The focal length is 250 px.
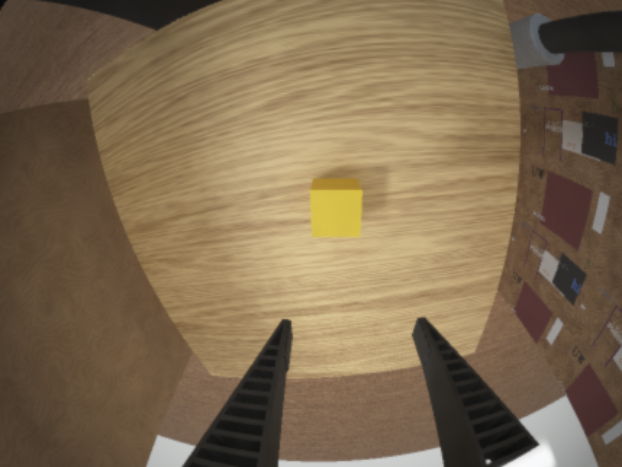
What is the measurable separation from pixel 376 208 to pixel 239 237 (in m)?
0.21

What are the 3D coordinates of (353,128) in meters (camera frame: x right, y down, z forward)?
(0.053, -0.136, 0.299)

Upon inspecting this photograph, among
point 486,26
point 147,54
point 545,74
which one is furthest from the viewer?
point 545,74

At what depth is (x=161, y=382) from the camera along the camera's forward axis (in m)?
0.50

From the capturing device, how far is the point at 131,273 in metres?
0.50

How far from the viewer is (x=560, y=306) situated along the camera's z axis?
0.35 metres

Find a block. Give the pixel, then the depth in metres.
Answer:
(335, 208), 0.286 metres

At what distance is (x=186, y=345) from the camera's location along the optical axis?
0.65 meters

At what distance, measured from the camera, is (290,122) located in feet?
0.99

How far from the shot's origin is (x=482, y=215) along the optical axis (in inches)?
13.07

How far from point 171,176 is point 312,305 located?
12.62 inches

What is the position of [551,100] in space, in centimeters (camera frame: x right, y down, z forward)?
(51.3, -30.2, 30.2)

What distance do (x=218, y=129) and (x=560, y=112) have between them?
65.7 centimetres

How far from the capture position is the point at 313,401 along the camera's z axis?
5.820 feet

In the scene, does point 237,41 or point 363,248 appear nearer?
point 237,41

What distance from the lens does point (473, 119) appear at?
0.27 meters

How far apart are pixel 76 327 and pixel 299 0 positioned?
25.71 inches
